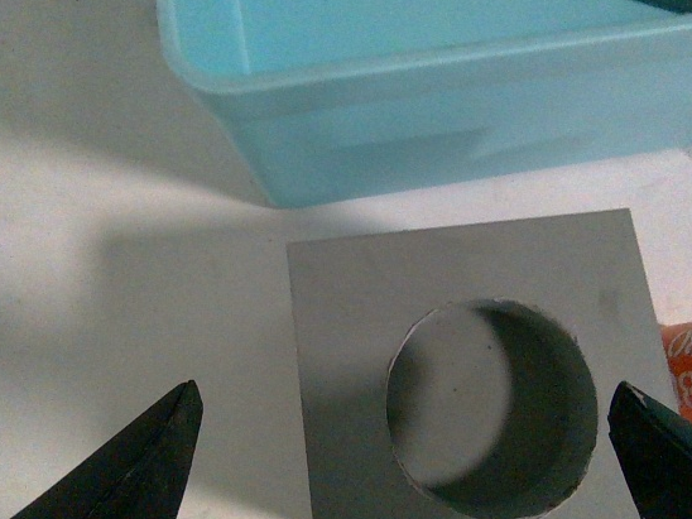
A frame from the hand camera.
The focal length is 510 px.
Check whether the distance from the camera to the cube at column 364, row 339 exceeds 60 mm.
Yep

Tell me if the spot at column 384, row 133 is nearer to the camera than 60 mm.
Nope

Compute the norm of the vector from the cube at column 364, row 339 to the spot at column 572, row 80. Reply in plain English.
Straight line: 86 mm.

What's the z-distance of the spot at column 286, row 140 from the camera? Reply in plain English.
Approximately 140 mm.

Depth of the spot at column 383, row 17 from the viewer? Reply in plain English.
Around 233 mm.

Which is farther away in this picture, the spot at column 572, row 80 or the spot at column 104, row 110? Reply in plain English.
The spot at column 104, row 110, by depth.

